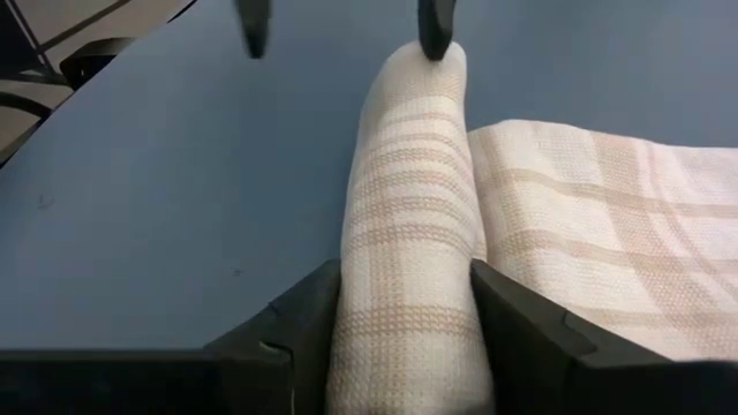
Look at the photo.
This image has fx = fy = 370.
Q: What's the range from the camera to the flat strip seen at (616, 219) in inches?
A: 5.4 inches.
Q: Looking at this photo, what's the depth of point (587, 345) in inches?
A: 2.4 inches.
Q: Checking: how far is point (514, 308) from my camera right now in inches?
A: 3.0 inches.
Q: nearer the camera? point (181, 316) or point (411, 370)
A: Point (411, 370).
